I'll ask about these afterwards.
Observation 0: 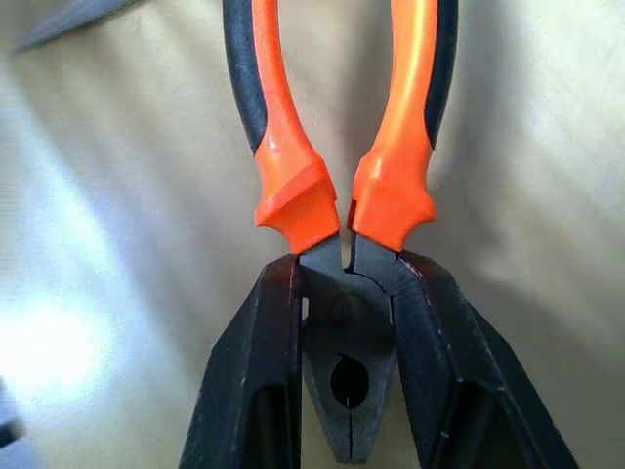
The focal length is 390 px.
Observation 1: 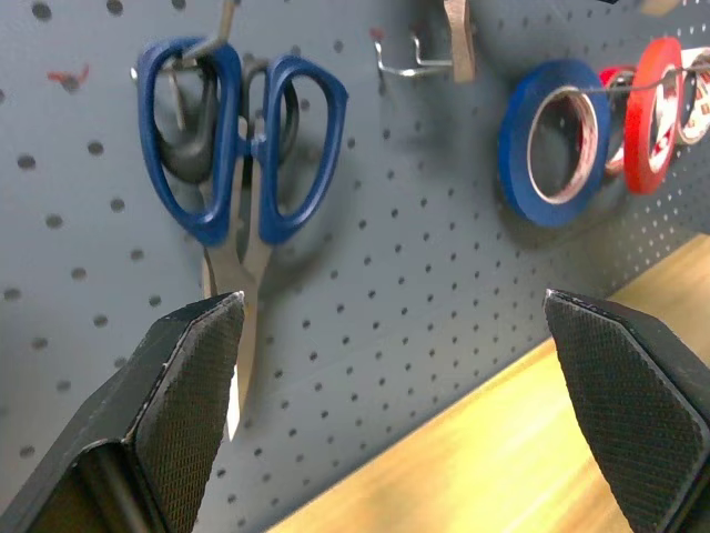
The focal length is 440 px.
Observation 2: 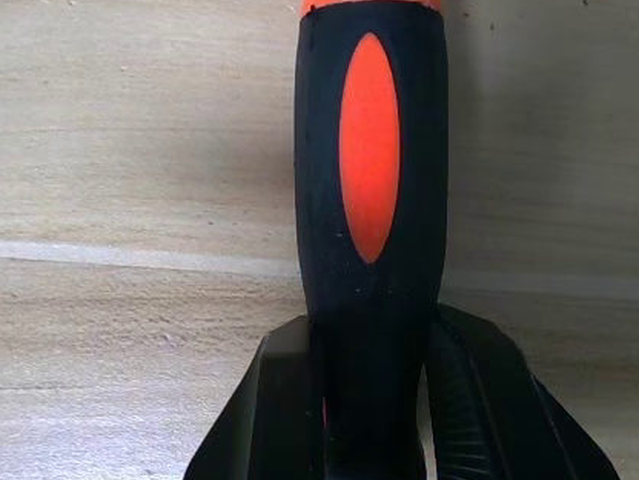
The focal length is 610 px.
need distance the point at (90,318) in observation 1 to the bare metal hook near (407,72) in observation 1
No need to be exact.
0.21m

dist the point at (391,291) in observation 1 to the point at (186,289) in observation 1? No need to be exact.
0.13m

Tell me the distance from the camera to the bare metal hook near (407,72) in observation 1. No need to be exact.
0.24m

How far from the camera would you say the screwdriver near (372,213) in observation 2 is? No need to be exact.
0.09m

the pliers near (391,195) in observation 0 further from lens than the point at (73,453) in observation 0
no

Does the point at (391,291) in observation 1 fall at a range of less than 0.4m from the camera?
yes

